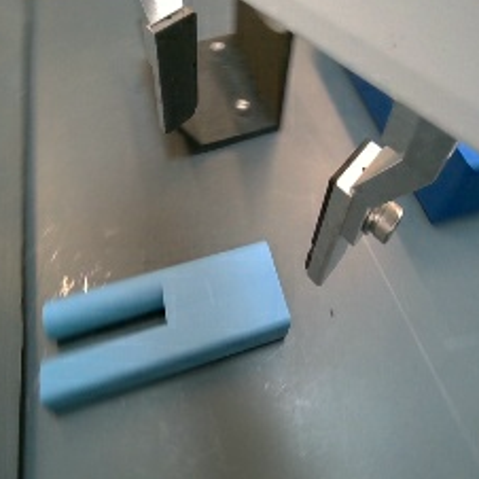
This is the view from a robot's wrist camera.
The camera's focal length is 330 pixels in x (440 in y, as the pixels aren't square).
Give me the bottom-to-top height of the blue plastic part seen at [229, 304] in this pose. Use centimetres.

Its top is 2.0cm up.

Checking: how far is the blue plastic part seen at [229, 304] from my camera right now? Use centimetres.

Roughly 21.0cm from the viewpoint.

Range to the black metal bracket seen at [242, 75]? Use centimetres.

It's 33.3cm away.

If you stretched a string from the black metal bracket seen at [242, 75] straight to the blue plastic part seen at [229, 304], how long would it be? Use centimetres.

The distance is about 19.9cm.

